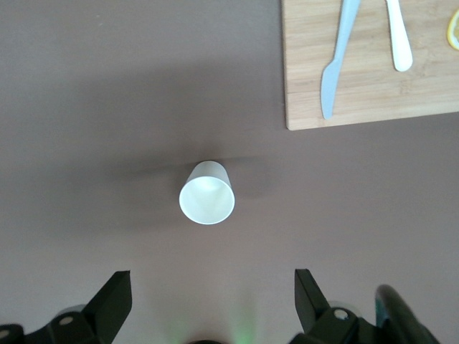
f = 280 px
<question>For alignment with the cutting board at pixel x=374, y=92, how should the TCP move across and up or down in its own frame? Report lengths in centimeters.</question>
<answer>21.9 centimeters right, then 14.8 centimeters up</answer>
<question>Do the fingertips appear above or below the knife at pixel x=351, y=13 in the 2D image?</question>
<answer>below</answer>
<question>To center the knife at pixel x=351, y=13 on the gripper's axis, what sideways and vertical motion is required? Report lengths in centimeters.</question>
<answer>16.9 centimeters right, then 24.2 centimeters up</answer>
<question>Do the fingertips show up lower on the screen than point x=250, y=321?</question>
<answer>no</answer>
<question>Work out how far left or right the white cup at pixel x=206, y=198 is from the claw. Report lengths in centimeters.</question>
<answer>2.6 centimeters left</answer>
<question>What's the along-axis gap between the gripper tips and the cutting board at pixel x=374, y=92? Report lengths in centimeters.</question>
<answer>25.0 centimeters</answer>
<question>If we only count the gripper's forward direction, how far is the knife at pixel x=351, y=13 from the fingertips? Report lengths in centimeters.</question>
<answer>21.9 centimeters</answer>
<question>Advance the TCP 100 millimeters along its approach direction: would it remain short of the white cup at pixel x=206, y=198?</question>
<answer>yes</answer>
